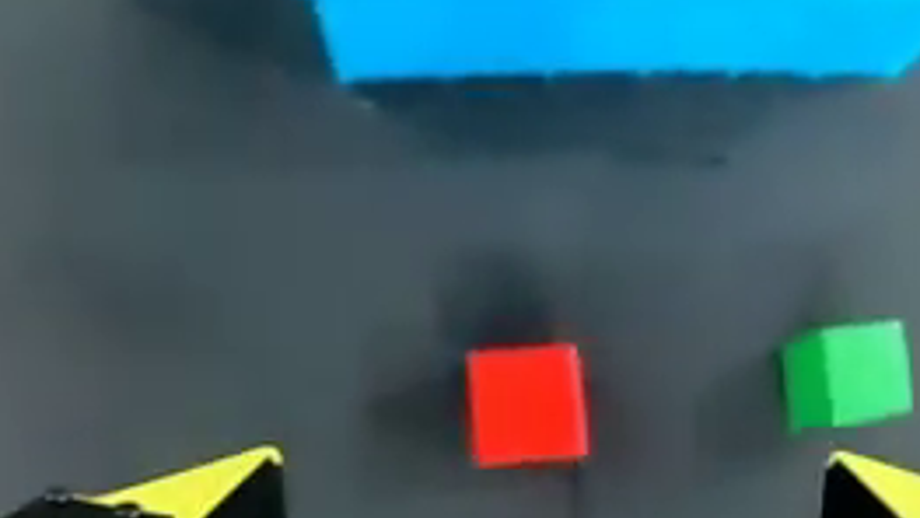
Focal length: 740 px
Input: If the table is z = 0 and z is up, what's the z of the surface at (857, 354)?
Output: 2.8 centimetres.
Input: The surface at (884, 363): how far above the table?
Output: 2.8 centimetres.
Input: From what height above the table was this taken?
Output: 22.7 centimetres.
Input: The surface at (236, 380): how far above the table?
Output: 0.0 centimetres.
